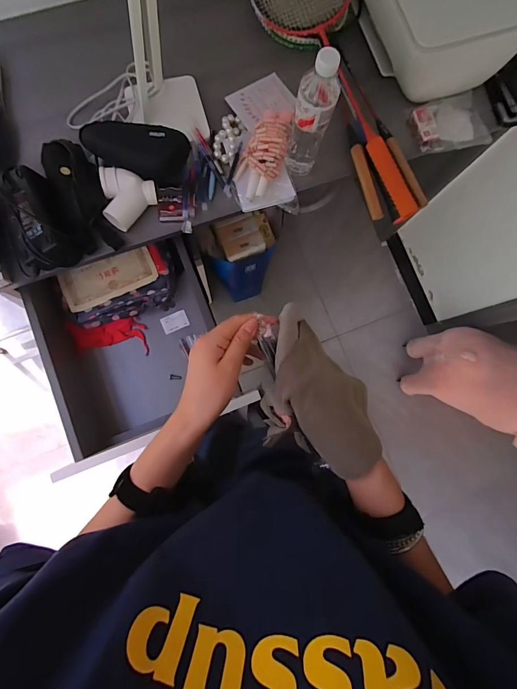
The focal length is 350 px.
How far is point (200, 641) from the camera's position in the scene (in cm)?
21.8

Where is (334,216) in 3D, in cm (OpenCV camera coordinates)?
(31.5, -53.7, 144.8)

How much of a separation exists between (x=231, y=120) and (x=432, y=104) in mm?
416

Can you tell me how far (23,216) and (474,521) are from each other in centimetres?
183.8

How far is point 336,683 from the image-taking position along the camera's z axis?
0.630 ft

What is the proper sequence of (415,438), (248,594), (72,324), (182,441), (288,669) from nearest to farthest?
(288,669), (248,594), (182,441), (72,324), (415,438)

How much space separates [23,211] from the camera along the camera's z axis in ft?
1.844

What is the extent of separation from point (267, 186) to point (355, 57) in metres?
0.369

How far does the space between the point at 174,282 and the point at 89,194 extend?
0.289 metres

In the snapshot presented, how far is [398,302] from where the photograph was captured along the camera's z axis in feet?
4.865

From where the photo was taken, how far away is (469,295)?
48.55 inches

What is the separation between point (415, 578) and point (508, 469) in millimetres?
1474

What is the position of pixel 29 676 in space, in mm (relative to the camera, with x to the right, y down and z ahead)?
(-116, 169, 184)

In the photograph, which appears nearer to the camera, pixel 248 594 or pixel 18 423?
pixel 248 594

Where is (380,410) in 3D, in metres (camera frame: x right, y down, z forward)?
(0.506, 0.272, 1.474)

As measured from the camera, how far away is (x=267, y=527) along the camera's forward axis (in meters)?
0.294

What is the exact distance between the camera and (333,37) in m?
0.722

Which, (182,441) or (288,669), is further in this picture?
(182,441)

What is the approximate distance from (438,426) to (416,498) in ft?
1.073

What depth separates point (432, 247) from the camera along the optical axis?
129.8cm

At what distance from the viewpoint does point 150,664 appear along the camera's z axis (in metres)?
0.200

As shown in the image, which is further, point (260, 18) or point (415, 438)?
point (415, 438)

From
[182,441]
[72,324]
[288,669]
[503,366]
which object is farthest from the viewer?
[503,366]
